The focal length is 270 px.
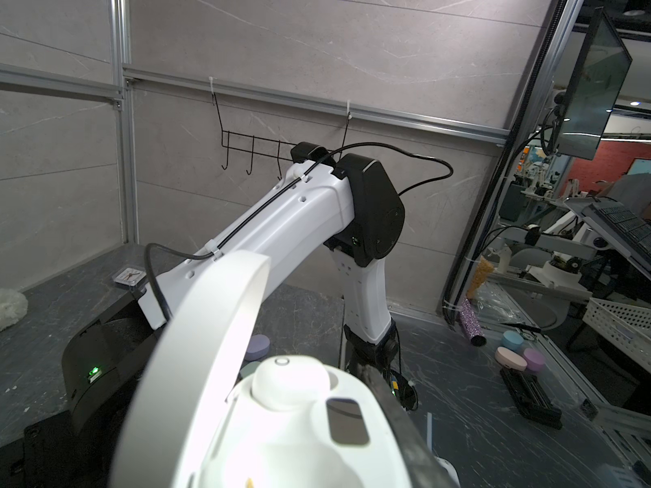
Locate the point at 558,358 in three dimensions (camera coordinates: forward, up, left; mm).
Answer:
(769, -277, -599)

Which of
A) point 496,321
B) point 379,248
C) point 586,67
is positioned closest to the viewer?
point 379,248

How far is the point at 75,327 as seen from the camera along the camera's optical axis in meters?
0.509

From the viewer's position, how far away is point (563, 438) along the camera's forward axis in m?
0.550

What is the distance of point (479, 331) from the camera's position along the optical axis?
28.93 inches

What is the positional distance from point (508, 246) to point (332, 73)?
95.4cm

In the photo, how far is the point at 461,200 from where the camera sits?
73.1 cm

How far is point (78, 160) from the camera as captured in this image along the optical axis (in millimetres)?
646

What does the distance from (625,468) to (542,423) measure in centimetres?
11.3

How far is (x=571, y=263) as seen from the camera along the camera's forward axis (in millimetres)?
1111

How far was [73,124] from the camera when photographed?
61.1 cm

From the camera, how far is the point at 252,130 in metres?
0.724

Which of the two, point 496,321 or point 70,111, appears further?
point 496,321

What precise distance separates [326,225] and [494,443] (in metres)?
0.512

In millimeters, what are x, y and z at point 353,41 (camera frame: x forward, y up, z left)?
(633, 449, -64)

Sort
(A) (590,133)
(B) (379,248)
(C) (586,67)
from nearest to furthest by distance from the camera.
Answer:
(B) (379,248), (C) (586,67), (A) (590,133)

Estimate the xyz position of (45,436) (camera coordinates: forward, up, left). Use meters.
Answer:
(0.165, -0.115, 0.178)

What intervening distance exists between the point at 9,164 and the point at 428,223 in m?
0.971

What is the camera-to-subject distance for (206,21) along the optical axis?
0.647 metres

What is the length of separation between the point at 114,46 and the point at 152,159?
0.281 meters

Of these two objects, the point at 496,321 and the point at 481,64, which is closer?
the point at 481,64

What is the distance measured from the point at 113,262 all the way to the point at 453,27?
1012 millimetres

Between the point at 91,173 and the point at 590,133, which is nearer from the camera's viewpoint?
the point at 590,133
